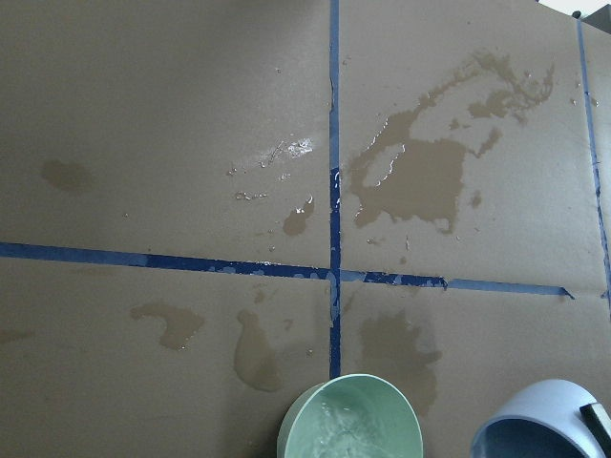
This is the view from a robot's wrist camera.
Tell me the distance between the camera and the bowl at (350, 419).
Around 0.375 m
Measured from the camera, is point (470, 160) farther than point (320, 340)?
Yes
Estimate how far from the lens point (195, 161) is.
Around 0.366 m
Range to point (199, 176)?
Around 0.366 m
